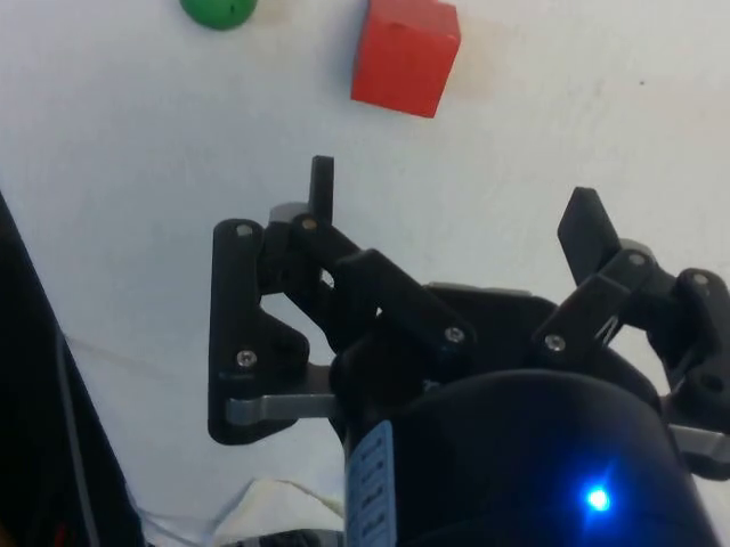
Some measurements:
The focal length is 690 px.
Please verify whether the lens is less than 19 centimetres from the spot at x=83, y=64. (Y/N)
N
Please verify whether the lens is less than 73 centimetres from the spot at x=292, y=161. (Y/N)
Y
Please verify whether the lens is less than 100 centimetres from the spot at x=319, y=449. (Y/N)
Y
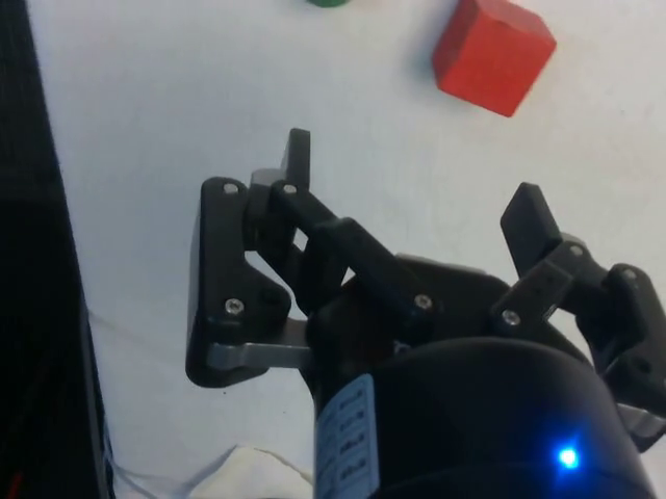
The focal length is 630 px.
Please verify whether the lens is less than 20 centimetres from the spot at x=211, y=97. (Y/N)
N
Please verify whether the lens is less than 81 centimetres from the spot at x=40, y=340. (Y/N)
N
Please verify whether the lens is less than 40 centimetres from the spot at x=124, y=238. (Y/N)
N
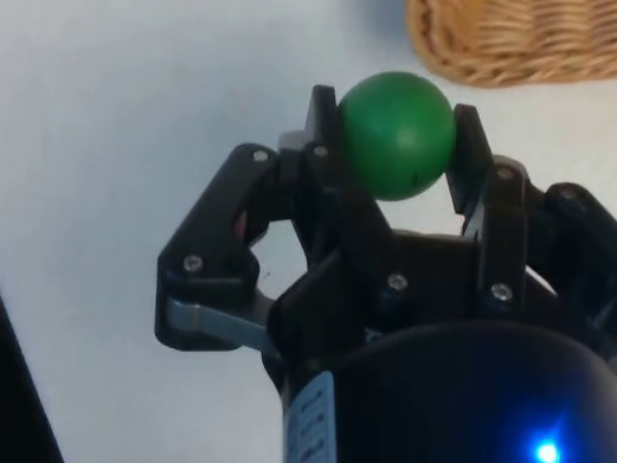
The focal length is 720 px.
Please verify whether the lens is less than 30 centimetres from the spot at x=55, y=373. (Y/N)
N
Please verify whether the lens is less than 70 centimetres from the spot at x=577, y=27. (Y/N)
Y
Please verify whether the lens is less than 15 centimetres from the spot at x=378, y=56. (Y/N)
N
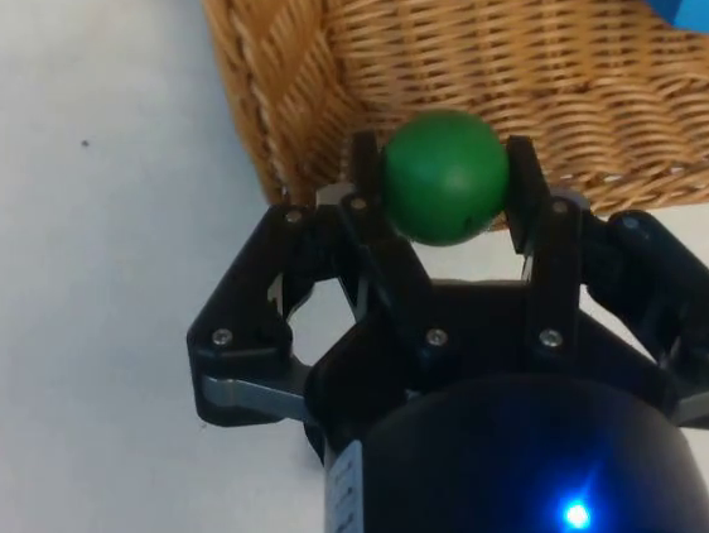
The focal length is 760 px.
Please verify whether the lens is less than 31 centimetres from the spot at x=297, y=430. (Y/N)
N
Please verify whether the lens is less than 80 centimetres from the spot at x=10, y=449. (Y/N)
Y
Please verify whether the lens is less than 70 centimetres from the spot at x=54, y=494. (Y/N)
Y
